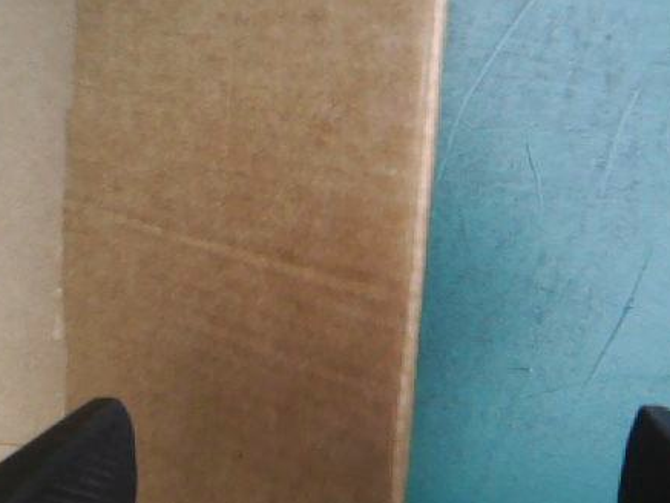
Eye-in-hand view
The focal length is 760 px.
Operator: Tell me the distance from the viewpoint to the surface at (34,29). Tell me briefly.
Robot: About 23.6cm from the camera.
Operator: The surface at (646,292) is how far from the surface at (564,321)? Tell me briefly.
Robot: Roughly 2.6cm in a straight line.
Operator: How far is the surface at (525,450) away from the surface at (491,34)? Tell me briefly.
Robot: That's roughly 12.9cm.
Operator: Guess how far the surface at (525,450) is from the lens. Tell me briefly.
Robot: The surface at (525,450) sits about 23.7cm away.
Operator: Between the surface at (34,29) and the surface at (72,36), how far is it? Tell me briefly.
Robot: I'd say 1.2cm.
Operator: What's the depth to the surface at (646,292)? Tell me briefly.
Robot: Depth: 22.9cm.
